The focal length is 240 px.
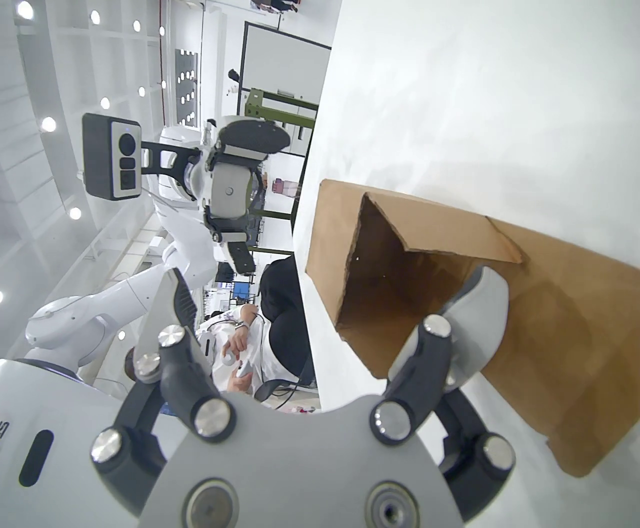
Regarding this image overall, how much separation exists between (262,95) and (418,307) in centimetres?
99.9

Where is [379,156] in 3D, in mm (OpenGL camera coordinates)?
(70, 102, -261)

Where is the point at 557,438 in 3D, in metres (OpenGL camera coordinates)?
(0.108, -0.085, -0.091)

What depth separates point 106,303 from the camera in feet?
1.574

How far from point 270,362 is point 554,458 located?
89.9cm

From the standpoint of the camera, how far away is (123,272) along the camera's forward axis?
5.035m

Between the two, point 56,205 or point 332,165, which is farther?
point 56,205

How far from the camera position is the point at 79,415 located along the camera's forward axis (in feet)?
1.064

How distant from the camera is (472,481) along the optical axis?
5.6 centimetres

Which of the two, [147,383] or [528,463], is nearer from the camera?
[147,383]

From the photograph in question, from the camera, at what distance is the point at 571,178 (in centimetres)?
10.0

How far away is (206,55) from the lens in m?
4.946

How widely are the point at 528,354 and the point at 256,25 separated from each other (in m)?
1.711

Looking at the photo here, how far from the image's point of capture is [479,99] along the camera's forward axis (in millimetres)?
150

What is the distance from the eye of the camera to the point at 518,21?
124mm

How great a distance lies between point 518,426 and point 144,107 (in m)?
7.649

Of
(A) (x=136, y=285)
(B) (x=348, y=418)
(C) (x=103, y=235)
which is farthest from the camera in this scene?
(C) (x=103, y=235)

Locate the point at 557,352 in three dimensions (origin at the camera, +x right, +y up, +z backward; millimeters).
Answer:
(109, -47, -97)

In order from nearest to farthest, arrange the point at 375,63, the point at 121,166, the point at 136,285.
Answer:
the point at 121,166 < the point at 375,63 < the point at 136,285

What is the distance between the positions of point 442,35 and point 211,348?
3.728ft

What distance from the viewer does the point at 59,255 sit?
386.6 cm

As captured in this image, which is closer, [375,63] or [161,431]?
[375,63]

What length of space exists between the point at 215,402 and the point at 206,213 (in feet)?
0.709
